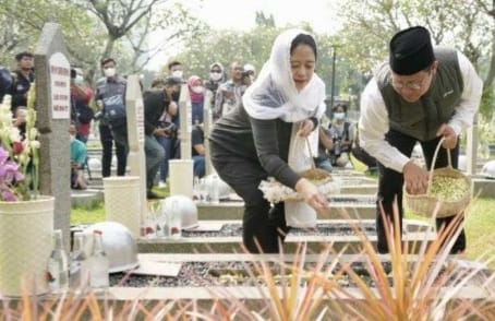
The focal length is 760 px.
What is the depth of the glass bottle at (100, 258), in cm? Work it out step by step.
Opposite edges: (98, 230), (98, 287)
Real size ≈ 26.2 cm
Apparent size = 287 - 230 = 57 px
Depth = focal length · real size / apparent size = 760 · 26.2 / 57 = 349.3 cm
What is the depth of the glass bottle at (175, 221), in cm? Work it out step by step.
Opposite edges: (176, 200), (174, 238)
Real size ≈ 26.5 cm
Apparent size = √((176 - 174)² + (238 - 200)²) = 38 px
Depth = focal length · real size / apparent size = 760 · 26.5 / 38 = 530.0 cm
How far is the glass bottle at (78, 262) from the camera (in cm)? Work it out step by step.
Opposite edges: (80, 231), (75, 288)
Real size ≈ 26.2 cm
Apparent size = √((80 - 75)² + (288 - 231)²) = 57 px
Depth = focal length · real size / apparent size = 760 · 26.2 / 57 = 349.3 cm
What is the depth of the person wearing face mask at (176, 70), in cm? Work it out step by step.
Opposite edges: (176, 60), (176, 78)
Real size ≈ 24.6 cm
Apparent size = 78 - 60 = 18 px
Depth = focal length · real size / apparent size = 760 · 24.6 / 18 = 1038.7 cm
